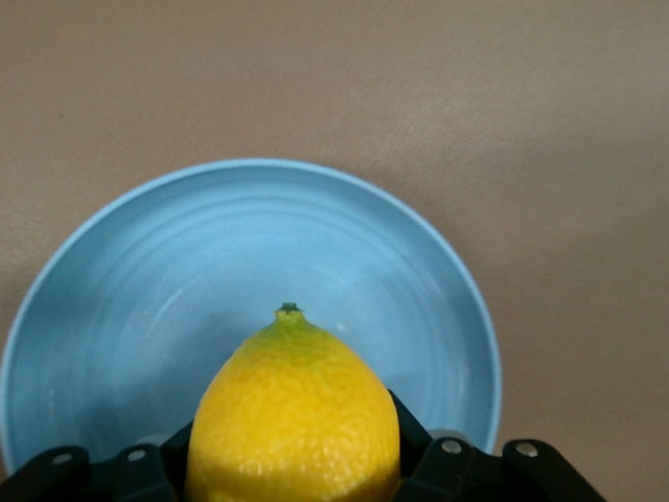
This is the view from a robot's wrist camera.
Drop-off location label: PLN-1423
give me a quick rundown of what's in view A yellow lemon with a greenish tip is between the black gripper fingers at the bottom of the frame. Behind it is a round blue plate with nothing else visible on it.
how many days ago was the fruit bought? Can't tell from the photo when it was bought.
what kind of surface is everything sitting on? It's a plain tan-brown surface with a slight sheen.
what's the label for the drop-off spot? PLN-1423
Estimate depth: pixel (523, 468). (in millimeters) 97 mm
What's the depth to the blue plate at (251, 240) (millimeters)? 166 mm
